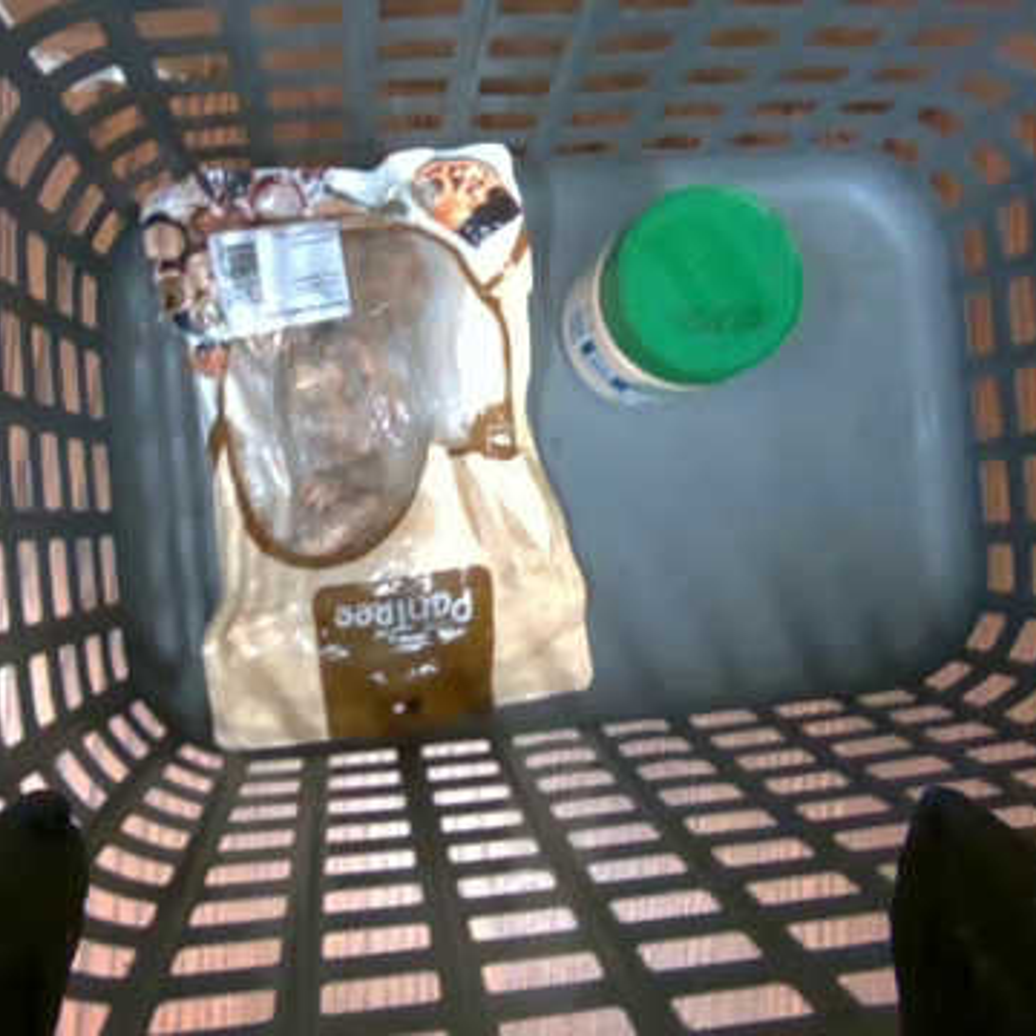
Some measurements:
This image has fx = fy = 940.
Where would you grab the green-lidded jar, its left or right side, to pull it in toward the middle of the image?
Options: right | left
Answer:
left
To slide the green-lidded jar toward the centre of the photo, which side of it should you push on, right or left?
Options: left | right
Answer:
right
